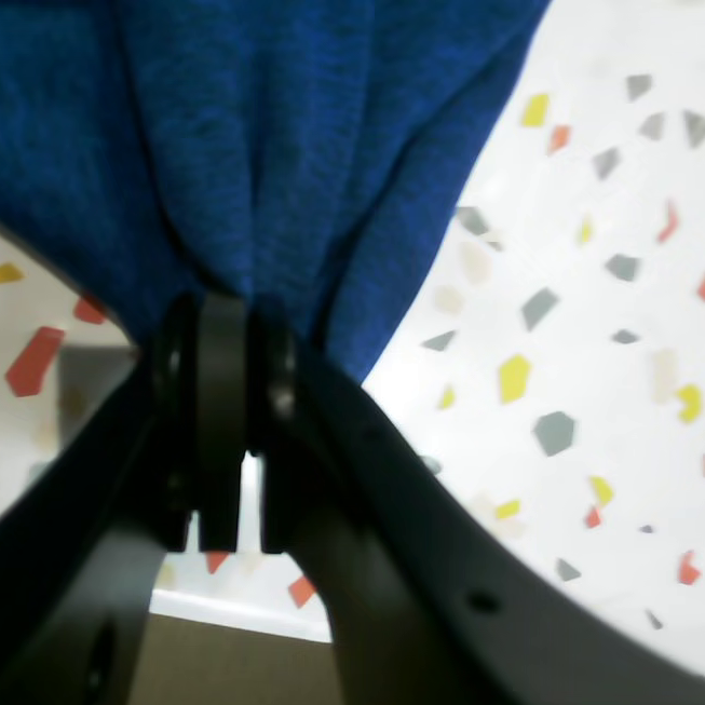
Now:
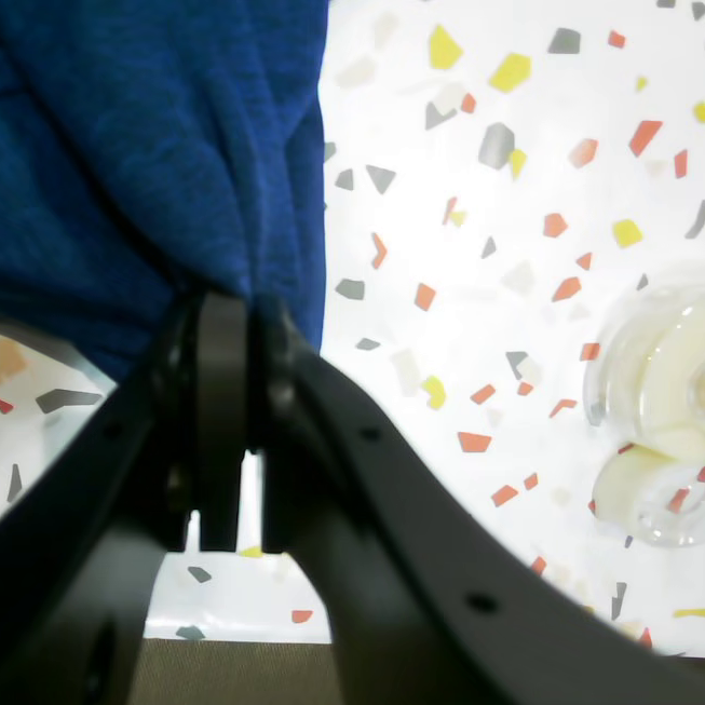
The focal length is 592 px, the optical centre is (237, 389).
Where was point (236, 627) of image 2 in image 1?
hidden
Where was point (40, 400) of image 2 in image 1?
hidden
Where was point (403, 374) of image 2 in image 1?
[658, 376]
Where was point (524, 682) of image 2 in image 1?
on the gripper
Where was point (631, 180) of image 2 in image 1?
out of view
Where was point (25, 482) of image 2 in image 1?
hidden
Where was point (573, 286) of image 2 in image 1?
out of view
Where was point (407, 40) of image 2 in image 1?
out of view
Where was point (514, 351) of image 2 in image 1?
out of view
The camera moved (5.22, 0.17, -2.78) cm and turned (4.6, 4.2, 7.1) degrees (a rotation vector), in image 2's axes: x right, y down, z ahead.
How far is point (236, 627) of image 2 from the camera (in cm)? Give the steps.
Same point in image 1: hidden, so can't triangulate
Estimated depth ≈ 20.8 cm
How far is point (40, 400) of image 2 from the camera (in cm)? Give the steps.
Same point in image 1: hidden, so can't triangulate
Estimated depth ≈ 18.8 cm
